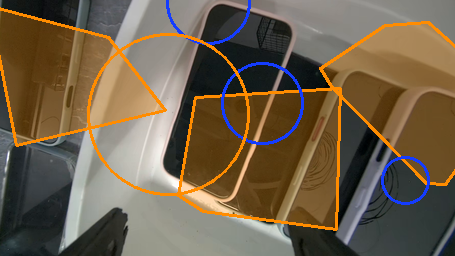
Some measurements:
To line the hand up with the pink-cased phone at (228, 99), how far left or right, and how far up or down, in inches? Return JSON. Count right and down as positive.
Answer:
{"right_in": 0.6, "down_in": -1.5}
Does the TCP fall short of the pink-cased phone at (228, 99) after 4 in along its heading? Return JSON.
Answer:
{"value": false}
